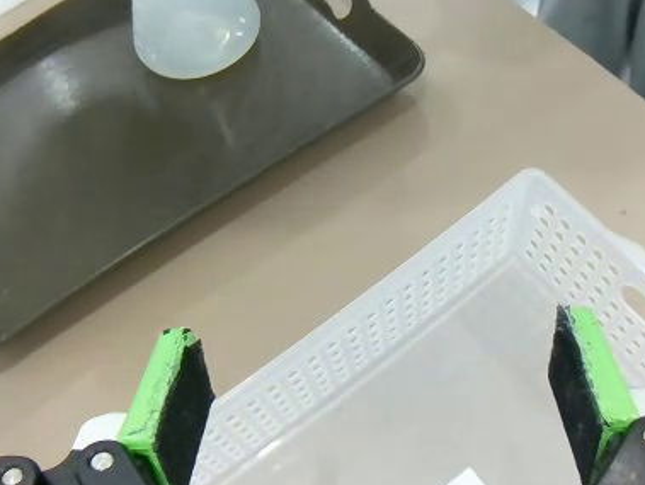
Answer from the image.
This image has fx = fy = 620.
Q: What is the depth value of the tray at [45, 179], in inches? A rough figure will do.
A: 17
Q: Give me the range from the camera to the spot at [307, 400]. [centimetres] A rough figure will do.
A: 33
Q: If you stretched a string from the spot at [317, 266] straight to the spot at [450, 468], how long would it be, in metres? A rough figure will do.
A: 0.15
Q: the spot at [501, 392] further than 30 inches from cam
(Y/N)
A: N
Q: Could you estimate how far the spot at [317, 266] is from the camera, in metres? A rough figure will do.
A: 0.38
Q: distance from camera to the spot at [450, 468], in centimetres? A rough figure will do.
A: 32
